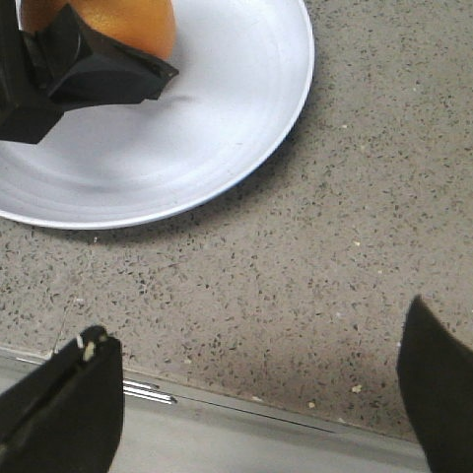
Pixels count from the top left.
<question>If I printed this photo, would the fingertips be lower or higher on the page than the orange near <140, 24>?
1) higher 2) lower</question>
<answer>2) lower</answer>
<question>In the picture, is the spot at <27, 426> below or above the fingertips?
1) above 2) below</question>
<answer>2) below</answer>
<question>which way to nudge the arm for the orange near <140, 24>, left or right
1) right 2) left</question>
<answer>2) left</answer>
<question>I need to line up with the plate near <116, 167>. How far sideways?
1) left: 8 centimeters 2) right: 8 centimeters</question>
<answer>1) left: 8 centimeters</answer>
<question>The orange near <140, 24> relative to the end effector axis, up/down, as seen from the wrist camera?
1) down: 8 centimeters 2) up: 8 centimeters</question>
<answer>2) up: 8 centimeters</answer>
